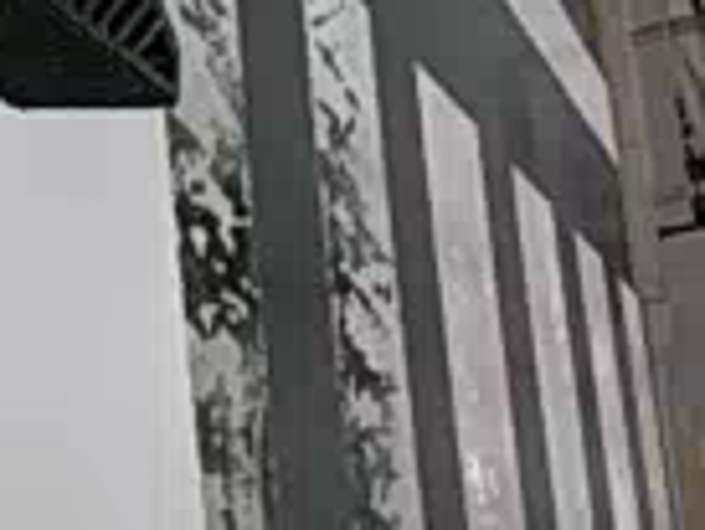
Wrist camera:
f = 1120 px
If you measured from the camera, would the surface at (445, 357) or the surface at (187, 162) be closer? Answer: the surface at (187, 162)
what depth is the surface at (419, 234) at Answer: 3.29 metres
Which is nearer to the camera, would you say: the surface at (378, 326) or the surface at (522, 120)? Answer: the surface at (378, 326)
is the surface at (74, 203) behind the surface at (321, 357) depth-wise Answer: no
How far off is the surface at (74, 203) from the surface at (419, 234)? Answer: 2.67 metres
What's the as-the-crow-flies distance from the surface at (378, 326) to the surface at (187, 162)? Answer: 0.80 metres
